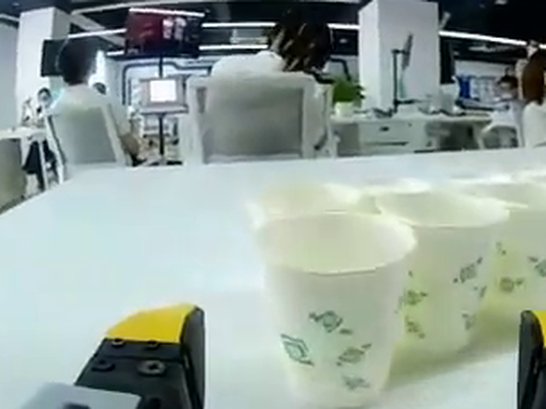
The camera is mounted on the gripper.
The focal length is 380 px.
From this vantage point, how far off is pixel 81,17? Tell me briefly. The range from the camera to pixel 81,17 is 548.9cm.
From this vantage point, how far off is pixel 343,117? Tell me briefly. The range from the camera to pixel 343,117 is 272.6cm.
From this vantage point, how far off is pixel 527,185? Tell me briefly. The range from the camera to pixel 527,185 is 21.3cm.
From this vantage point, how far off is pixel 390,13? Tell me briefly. The range from the camera to pixel 390,13 is 503.6cm.
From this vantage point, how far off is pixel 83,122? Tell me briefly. The range from the camera to pixel 83,122 is 167.7cm.
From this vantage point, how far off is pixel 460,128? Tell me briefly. The range from the camera to pixel 460,128 is 333.6cm.
